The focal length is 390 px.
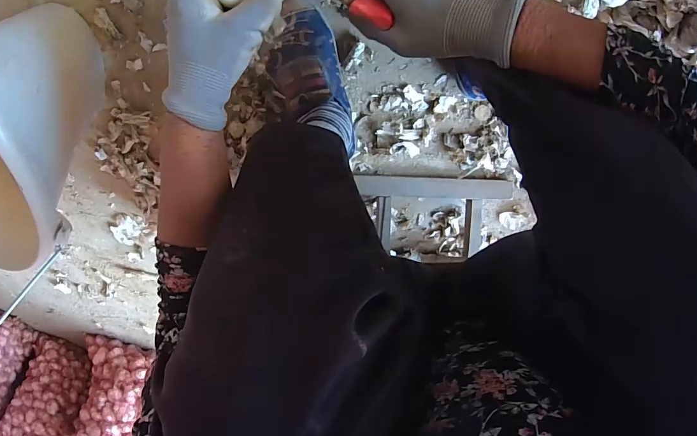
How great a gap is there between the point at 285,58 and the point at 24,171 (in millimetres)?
309

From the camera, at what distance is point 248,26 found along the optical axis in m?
0.236

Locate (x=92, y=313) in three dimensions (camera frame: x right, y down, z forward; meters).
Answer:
(-0.790, 0.326, 1.020)

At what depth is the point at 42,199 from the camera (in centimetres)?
29.3

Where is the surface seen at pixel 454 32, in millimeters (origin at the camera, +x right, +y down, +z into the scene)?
(76, -122, 239)

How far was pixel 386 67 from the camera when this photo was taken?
47.3 centimetres

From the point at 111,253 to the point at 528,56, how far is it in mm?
869

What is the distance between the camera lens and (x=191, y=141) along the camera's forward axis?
0.261 m

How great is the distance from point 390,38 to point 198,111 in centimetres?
14.8

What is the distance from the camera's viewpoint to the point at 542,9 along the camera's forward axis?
0.697 feet

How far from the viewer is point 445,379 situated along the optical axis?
0.772 feet

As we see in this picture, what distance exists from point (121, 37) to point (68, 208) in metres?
0.442

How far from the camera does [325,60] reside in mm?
414

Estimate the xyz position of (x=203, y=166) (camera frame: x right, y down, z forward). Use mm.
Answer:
(-107, -38, 275)

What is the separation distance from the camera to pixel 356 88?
0.496m

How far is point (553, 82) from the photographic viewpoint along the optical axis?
9.10 inches
